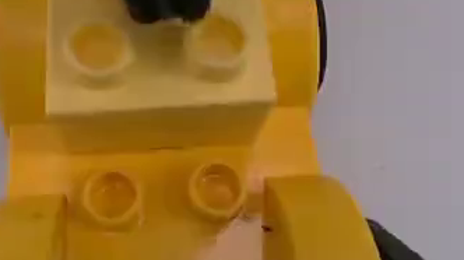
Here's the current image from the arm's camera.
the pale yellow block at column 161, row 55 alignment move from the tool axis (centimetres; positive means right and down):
-0.2, -3.9
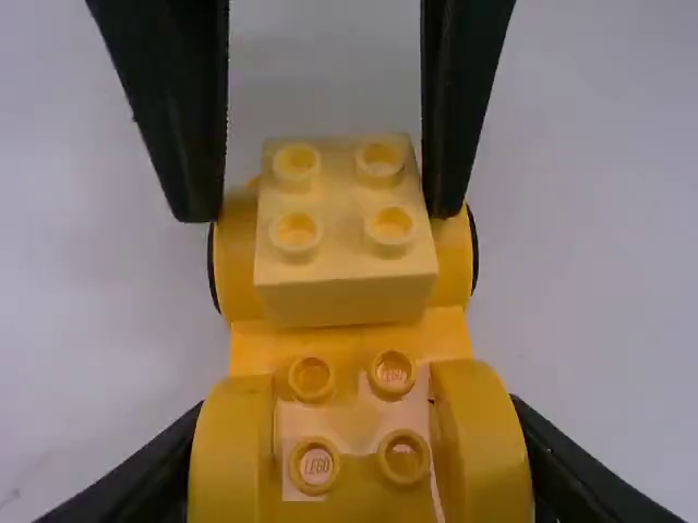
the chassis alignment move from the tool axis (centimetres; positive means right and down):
-2.4, -1.7
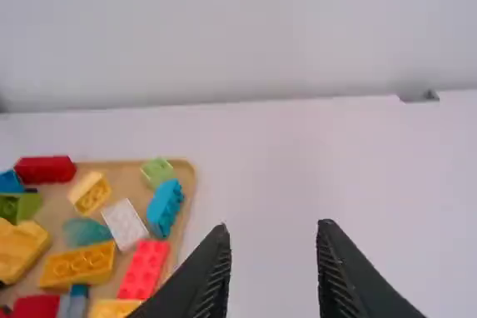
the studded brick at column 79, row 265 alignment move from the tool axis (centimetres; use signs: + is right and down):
-18.8, 18.8
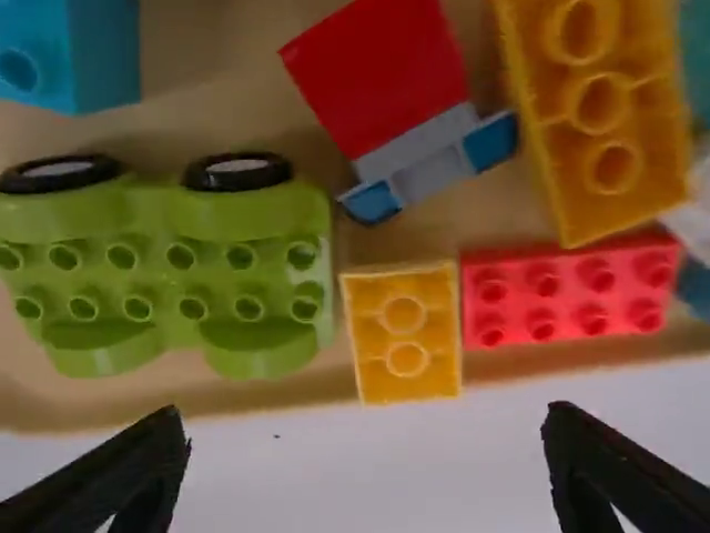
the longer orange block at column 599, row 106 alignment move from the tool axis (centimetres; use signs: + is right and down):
5.4, -6.3
